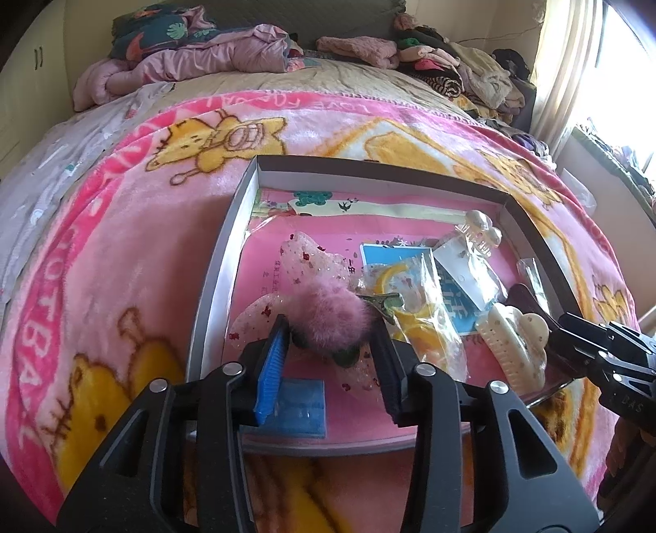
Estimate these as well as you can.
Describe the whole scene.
A shallow tray-like box holding hair accessories and small plastic packets sits on a bed covered with a cartoon-print blanket, with black gripper jaws reaching over it. Behind it are rumpled bedding and a pile of folded clothes, and a bright window with a pale curtain is on the right.
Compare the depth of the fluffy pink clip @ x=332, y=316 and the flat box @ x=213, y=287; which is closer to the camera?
the fluffy pink clip
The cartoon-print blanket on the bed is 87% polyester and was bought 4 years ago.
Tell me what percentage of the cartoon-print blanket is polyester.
The cartoon-print blanket is 87% polyester.
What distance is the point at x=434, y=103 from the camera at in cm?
69.9 cm
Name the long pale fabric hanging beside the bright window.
A curtain
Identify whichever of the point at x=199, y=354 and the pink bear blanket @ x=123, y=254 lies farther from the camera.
the pink bear blanket @ x=123, y=254
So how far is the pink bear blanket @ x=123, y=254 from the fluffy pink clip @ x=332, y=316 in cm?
19.1 cm
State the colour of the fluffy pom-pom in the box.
The fluffy pom-pom is pink.
